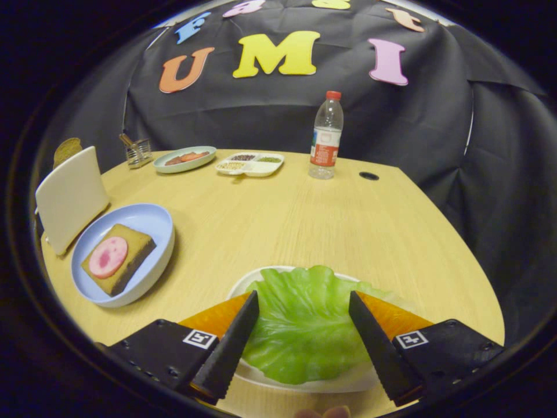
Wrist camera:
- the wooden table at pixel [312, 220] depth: 11.0 in
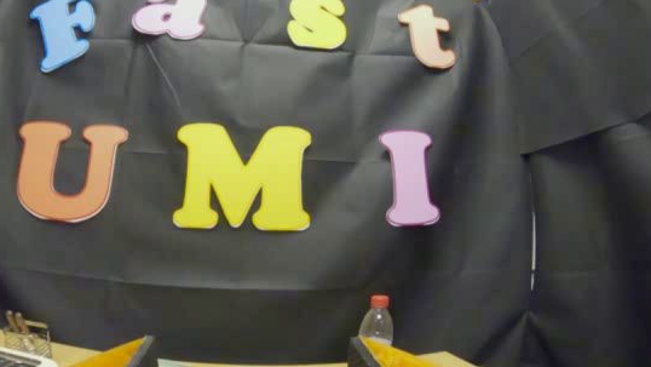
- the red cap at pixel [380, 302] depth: 25.7 in
